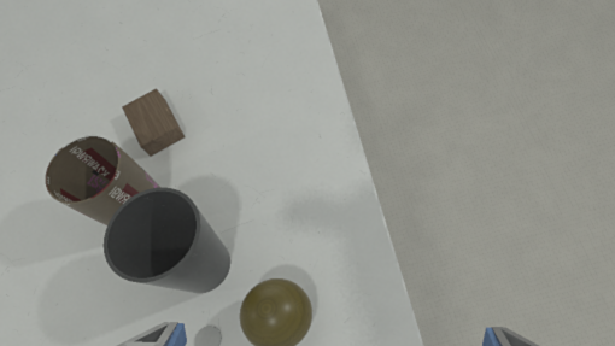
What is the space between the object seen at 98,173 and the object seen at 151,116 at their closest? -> 30 millimetres
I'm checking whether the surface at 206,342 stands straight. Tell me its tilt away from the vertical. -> 90°
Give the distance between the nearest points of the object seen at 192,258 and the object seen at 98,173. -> 25 millimetres
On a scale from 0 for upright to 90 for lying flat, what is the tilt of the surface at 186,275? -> 7°
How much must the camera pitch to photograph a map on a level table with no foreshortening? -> 30°
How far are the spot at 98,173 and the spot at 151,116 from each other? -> 82 millimetres
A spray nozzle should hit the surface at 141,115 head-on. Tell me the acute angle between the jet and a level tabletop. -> 90°
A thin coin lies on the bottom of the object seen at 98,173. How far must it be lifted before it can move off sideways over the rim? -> 82 millimetres
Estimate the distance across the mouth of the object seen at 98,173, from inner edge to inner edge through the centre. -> 59 millimetres
